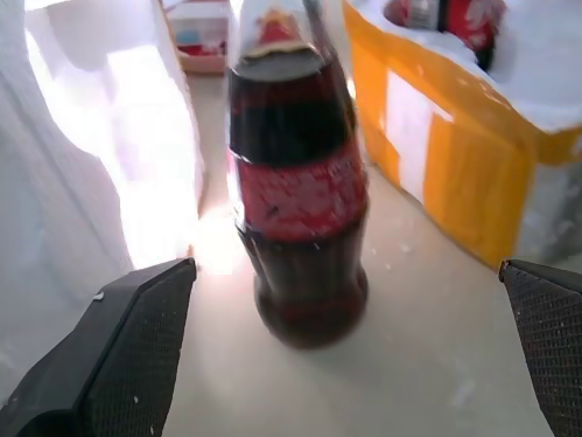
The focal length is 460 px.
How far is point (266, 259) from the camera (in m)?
0.199
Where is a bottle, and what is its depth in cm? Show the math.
Pixel: (297, 175)
Endpoints: (229, 153), (359, 150)
Size in the image = √((359 − 229)² + (153 − 150)²) = 130 px
Physical size ≈ 4.9 cm
Depth = focal length × physical size ÷ size in the image = 460 × 4.9 ÷ 130 = 17.3 cm
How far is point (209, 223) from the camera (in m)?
0.308
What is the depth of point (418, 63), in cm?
22.9
